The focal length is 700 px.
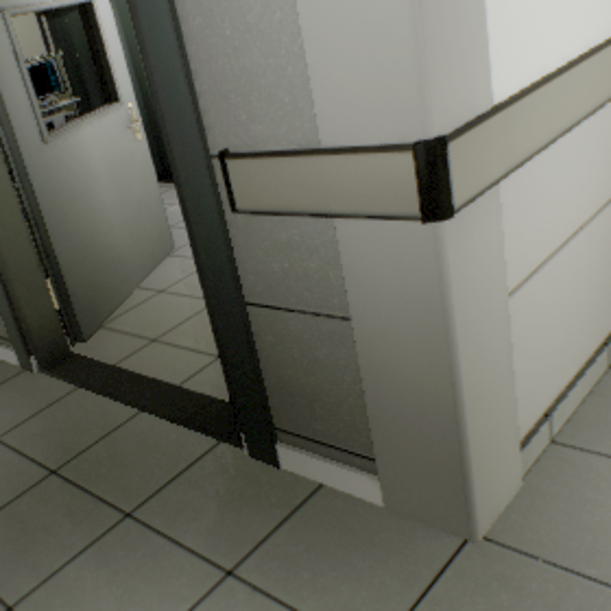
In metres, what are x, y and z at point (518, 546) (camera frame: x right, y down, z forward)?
(0.56, 0.66, 2.07)

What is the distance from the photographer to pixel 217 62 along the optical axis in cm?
190

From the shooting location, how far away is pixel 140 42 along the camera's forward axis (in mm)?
2033

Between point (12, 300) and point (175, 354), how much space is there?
0.90 meters

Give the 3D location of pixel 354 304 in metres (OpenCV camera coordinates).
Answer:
(0.11, 0.00, 1.97)

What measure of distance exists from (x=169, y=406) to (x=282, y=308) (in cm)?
103

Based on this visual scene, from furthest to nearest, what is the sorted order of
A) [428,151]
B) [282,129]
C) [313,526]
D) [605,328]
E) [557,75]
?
[605,328] → [313,526] → [557,75] → [282,129] → [428,151]

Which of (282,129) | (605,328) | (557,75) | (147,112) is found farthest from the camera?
(147,112)

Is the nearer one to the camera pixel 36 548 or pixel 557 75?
pixel 557 75

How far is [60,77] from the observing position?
593 cm

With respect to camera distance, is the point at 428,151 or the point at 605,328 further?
the point at 605,328

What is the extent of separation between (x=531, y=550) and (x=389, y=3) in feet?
4.80

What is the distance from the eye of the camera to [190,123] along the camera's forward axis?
6.65 ft

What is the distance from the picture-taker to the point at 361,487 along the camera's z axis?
230 cm

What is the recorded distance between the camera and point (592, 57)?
221 centimetres

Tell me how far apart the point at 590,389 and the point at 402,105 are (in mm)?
1493

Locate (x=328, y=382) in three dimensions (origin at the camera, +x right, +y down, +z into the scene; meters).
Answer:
(0.05, 0.24, 2.21)

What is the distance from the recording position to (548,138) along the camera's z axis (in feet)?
6.74

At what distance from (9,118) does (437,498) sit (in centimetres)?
257

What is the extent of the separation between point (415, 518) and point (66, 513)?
1.22 meters

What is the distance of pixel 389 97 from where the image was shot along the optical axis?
5.35ft

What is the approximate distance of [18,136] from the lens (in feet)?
10.7

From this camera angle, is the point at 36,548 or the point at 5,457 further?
the point at 5,457
